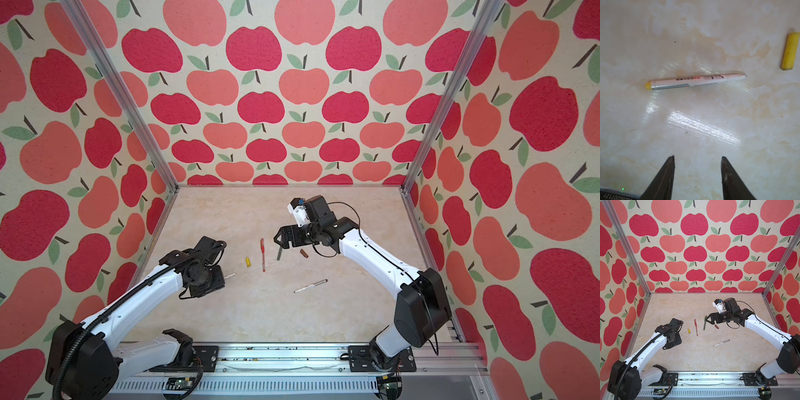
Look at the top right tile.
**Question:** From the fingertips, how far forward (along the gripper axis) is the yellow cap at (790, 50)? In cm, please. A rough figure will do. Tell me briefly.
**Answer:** About 9 cm along the axis.

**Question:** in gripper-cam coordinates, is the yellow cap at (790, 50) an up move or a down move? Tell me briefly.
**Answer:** Up, toward the yellow cap at (790, 50).

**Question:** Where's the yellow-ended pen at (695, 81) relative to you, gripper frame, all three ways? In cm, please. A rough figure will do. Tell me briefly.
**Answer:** Travel 0 cm left, 4 cm up and 7 cm forward.

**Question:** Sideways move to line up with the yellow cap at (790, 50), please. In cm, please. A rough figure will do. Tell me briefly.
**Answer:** My estimate is 12 cm right.

